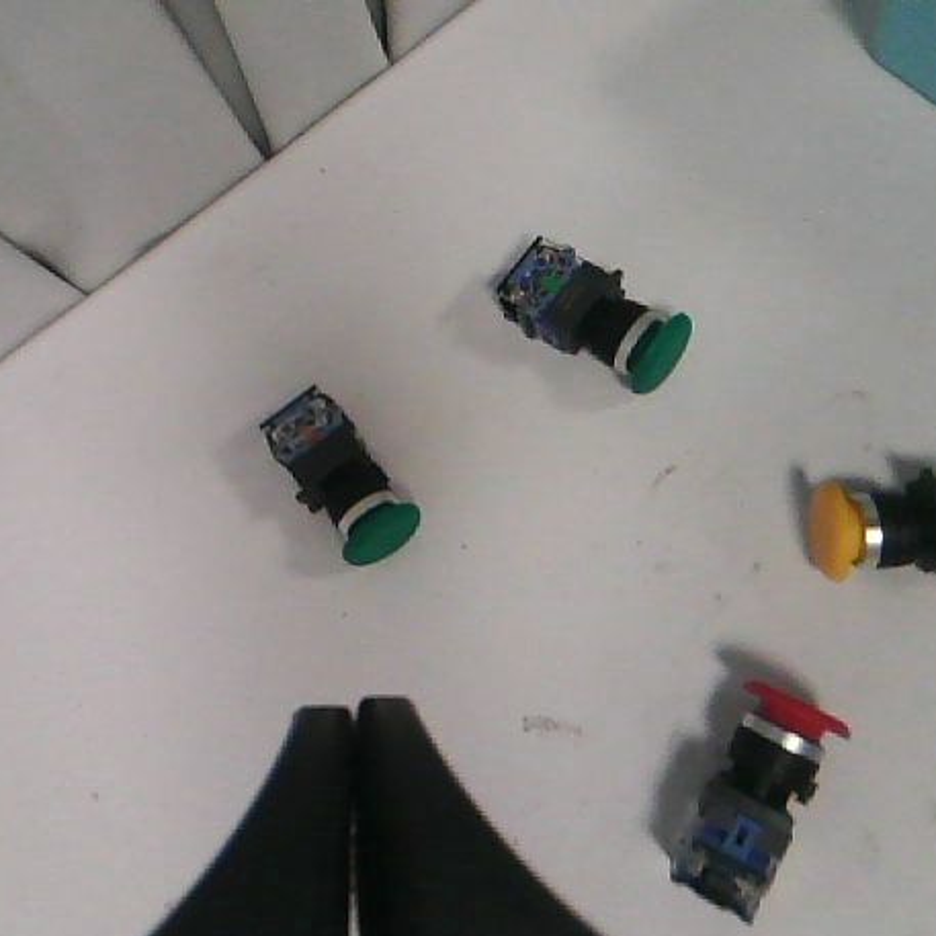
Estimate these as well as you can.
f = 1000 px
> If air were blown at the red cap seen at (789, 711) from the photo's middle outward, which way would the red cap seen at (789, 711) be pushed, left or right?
right
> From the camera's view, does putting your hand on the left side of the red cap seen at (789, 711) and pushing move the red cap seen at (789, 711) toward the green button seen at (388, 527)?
no
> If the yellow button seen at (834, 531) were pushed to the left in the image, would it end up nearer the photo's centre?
yes
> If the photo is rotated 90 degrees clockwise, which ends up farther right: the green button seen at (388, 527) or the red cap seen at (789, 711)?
the green button
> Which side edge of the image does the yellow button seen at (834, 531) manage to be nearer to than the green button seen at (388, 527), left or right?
right
